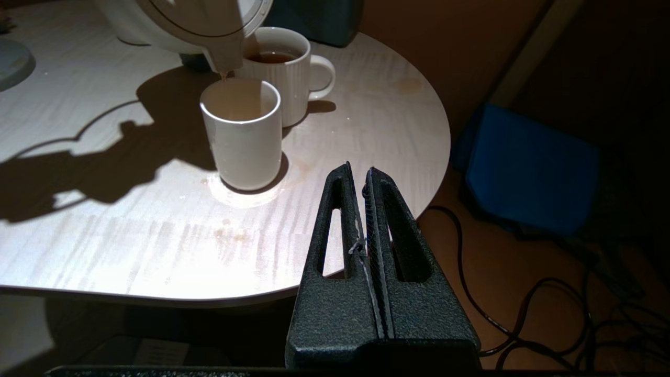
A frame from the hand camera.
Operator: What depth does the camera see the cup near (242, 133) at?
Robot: 30.2 cm
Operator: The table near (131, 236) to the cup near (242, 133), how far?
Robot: 15.2 cm
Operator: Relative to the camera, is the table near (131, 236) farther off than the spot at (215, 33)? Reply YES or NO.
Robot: YES
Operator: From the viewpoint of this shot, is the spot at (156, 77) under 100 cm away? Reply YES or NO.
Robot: YES
